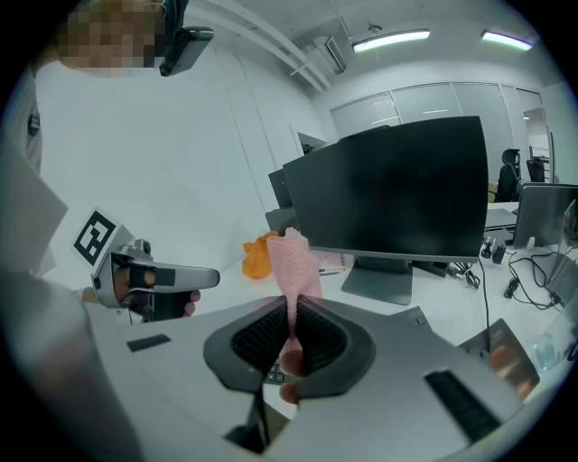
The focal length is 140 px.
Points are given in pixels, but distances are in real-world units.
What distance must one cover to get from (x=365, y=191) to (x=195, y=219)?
83.5 centimetres

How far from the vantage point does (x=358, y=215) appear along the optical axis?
1.119 ft

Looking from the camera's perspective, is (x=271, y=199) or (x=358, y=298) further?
(x=271, y=199)

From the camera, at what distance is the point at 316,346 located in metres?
0.08

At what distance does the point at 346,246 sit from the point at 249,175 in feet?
3.02

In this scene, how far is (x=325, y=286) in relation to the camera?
458mm

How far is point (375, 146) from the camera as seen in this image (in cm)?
25.0

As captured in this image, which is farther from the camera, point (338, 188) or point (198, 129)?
point (198, 129)

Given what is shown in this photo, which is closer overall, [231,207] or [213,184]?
[213,184]

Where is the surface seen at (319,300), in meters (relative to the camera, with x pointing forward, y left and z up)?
(0.091, -0.020, -0.050)

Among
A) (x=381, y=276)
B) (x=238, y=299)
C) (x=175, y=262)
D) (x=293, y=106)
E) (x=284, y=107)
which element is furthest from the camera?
(x=293, y=106)

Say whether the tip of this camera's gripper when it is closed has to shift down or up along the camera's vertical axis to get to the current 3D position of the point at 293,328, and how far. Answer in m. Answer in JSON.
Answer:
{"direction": "down", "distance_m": 0.028}

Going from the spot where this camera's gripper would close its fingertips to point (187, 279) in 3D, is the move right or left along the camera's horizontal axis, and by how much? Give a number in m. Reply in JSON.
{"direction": "left", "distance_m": 0.112}

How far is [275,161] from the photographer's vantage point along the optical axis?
1235 mm

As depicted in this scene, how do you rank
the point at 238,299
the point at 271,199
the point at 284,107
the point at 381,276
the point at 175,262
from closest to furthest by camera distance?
1. the point at 381,276
2. the point at 238,299
3. the point at 175,262
4. the point at 271,199
5. the point at 284,107

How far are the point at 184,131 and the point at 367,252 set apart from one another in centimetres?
113.5

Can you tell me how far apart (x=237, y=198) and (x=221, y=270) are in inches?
19.54

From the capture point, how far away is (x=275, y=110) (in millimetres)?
1270

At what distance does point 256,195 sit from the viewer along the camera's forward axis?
1.06 m

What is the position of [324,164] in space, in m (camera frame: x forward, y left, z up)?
(0.346, -0.092, 0.182)

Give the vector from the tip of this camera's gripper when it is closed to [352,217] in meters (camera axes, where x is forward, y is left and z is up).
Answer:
(0.248, -0.176, 0.092)

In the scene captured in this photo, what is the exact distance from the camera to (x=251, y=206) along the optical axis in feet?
3.33

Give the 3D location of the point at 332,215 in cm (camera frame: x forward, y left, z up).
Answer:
(39.3, -12.4, 4.7)

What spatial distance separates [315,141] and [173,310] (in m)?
2.75

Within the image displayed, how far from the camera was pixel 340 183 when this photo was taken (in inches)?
13.36

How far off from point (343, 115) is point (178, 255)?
319.7 centimetres

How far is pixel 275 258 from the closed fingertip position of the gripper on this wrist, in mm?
32
